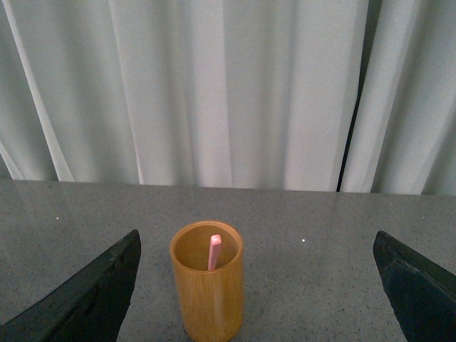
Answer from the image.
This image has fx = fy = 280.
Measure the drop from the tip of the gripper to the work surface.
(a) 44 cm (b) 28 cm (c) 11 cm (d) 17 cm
(b) 28 cm
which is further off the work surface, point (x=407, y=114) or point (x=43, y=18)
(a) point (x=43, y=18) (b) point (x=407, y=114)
(a) point (x=43, y=18)
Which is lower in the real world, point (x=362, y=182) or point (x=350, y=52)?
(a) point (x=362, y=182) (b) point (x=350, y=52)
(a) point (x=362, y=182)
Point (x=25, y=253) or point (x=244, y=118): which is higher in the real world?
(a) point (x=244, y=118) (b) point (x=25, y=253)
(a) point (x=244, y=118)
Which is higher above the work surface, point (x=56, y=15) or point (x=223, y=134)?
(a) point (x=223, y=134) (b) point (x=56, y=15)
(b) point (x=56, y=15)
